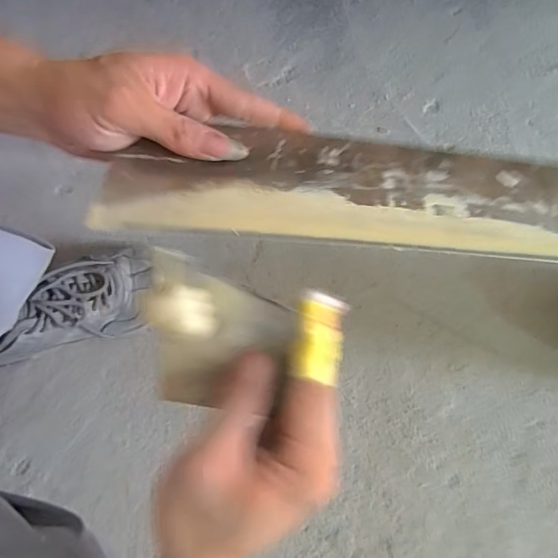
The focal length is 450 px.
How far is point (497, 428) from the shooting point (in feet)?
1.722

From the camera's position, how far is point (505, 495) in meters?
0.509

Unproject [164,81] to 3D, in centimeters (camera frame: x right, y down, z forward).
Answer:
(-6.3, -11.5, 26.2)

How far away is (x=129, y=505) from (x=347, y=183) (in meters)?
0.456

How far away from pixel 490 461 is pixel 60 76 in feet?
1.818

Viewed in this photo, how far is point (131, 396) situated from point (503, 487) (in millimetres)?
445

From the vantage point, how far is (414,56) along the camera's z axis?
60.8 centimetres

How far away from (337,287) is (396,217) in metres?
0.310

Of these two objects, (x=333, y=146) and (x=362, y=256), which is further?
(x=362, y=256)

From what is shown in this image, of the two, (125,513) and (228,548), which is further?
(125,513)

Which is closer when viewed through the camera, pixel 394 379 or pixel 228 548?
pixel 228 548

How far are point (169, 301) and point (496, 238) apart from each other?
0.186m

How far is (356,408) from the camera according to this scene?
543mm

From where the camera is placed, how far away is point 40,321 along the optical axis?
49.2cm

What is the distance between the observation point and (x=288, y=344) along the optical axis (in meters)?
0.238

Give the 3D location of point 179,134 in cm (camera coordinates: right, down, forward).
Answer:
(-5.3, -8.2, 25.7)

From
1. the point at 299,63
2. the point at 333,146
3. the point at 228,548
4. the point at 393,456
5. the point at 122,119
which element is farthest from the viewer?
the point at 299,63

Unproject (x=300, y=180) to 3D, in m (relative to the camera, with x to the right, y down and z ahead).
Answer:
(0.015, -0.061, 0.267)

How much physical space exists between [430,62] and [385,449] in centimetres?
52.6

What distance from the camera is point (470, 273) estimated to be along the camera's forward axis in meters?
0.548

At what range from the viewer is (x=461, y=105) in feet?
1.951

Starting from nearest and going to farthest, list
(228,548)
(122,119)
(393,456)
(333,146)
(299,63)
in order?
(228,548) → (122,119) → (333,146) → (393,456) → (299,63)

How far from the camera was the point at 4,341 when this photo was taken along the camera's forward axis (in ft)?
1.557
